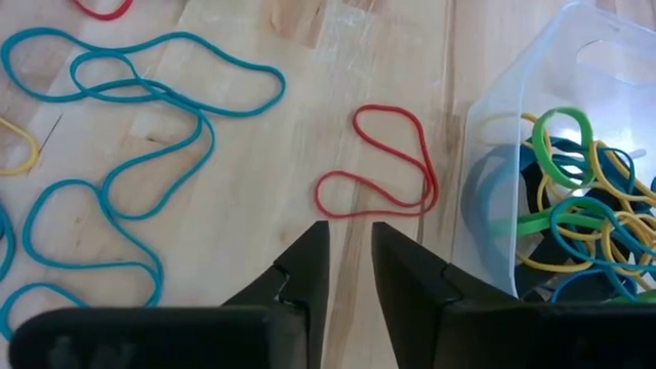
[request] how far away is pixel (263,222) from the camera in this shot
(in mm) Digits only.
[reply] 183
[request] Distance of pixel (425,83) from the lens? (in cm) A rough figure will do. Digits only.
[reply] 24
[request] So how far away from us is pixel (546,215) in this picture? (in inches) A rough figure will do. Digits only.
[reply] 7
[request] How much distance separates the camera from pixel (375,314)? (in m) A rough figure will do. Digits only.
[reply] 0.18
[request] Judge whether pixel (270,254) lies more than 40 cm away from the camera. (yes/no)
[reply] No
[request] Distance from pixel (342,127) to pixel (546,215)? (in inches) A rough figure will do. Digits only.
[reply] 5
